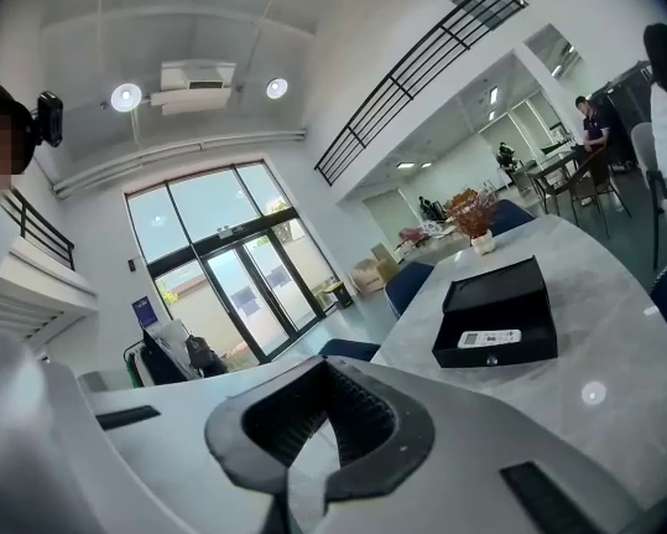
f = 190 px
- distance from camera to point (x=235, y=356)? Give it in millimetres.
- 2914mm
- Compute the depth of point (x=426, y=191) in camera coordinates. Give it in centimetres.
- 542.3cm
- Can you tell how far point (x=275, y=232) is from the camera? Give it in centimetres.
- 399.4cm
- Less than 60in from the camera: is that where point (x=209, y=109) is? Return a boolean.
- false
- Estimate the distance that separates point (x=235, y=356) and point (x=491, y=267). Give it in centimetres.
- 366.2cm
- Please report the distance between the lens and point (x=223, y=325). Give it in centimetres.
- 296.6cm
